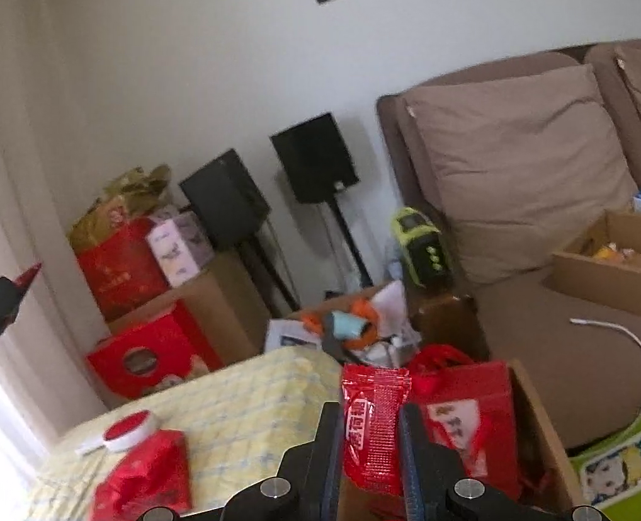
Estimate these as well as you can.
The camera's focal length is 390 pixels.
The straight-line distance between the spot at pixel (456,361) and the gift bag at (464,417) is 114 mm.
Of the pair the open cardboard box at (537,431) and the sofa at (599,336), the one farther out is the sofa.
The gift bag at (464,417) sits 357 mm from the camera.
